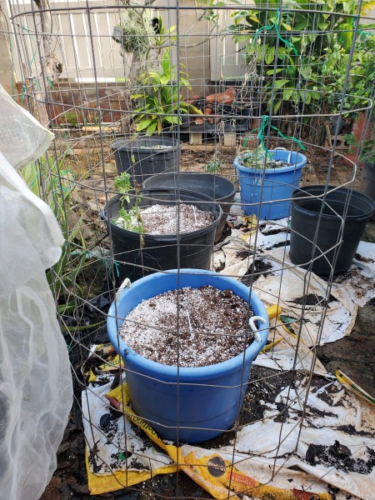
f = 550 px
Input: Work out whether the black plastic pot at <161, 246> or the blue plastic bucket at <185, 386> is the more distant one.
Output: black plastic pot
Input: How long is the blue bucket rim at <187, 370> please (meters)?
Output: 0.44
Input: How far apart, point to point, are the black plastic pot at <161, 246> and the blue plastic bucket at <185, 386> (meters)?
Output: 0.71
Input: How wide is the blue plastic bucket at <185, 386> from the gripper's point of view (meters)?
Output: 0.41
